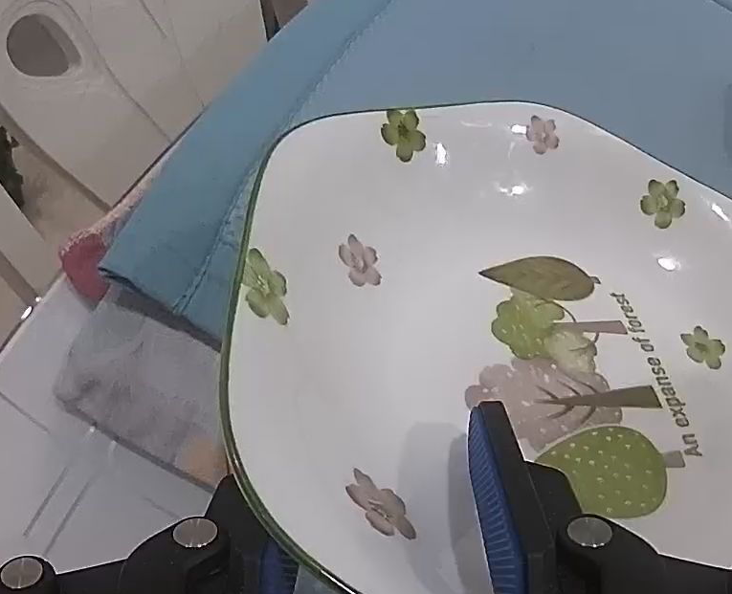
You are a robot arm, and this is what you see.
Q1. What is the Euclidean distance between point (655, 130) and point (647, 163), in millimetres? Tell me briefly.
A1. About 136 mm apart.

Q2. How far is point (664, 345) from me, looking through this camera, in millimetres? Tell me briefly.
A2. About 164 mm.

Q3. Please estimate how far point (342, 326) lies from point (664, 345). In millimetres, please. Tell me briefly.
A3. My estimate is 101 mm.

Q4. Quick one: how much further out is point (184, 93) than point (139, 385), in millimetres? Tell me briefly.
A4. Depth difference is 174 mm.

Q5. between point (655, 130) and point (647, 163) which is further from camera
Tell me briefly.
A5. Point (655, 130) is deeper.

